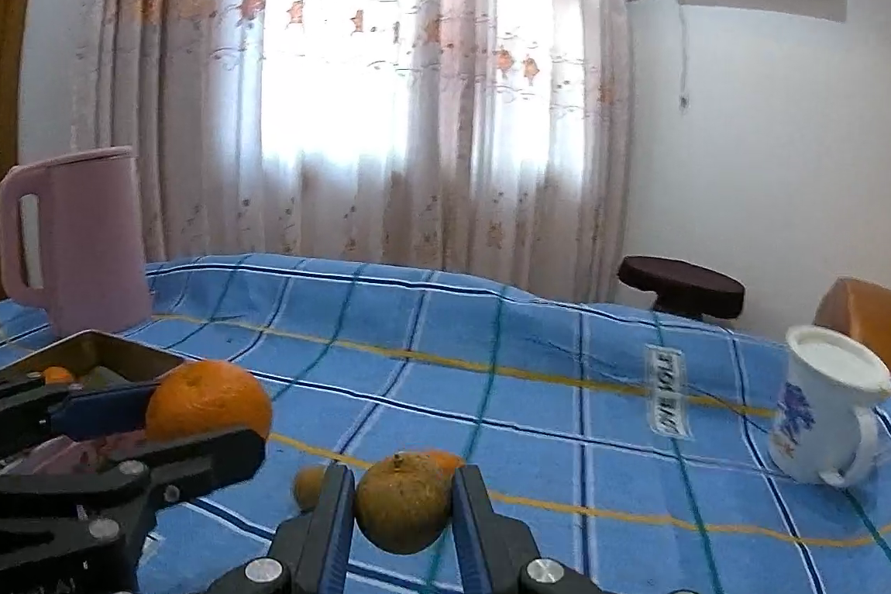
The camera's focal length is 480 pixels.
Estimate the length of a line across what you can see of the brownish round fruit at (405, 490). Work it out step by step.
True size ≈ 2.7 cm
Edges: (390, 553), (416, 451)
Size in the image = sqrt((416 - 390)^2 + (553 - 451)^2) = 105 px
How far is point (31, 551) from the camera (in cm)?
6.7
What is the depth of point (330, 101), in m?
1.213
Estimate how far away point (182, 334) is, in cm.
47.6
